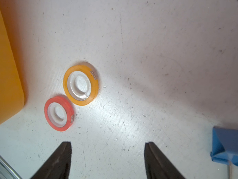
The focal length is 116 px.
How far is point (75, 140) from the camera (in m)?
0.194
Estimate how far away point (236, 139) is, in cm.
10.8
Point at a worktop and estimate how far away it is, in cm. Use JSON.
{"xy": [164, 51], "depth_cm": 12.7}
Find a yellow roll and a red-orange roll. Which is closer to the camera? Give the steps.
Yellow roll: pixel (83, 101), depth ≈ 16.5 cm
Red-orange roll: pixel (60, 127), depth ≈ 19.0 cm
Compare the depths: 16.5 < 19.0
Closer to the camera: yellow roll
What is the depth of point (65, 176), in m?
0.083
